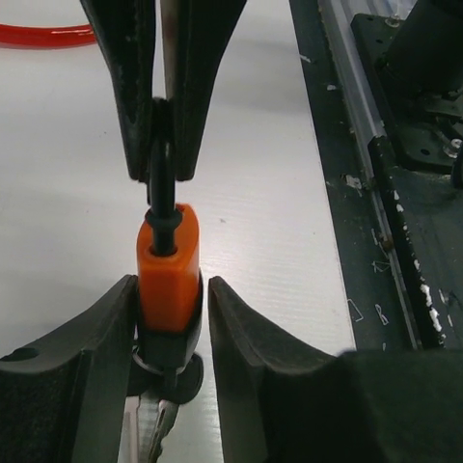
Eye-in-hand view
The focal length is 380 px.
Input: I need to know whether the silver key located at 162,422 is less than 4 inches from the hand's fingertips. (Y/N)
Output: Y
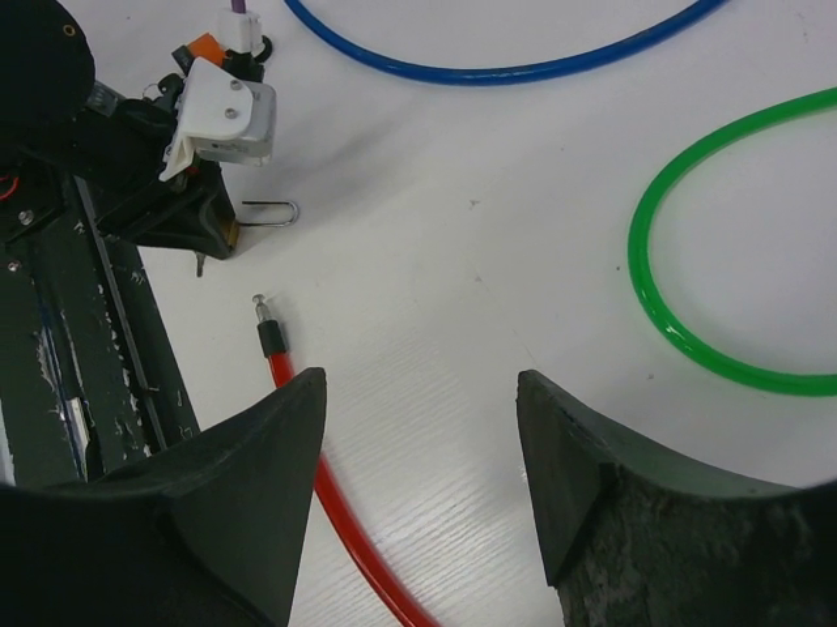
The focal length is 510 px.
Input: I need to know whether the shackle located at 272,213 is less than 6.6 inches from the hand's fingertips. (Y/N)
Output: N
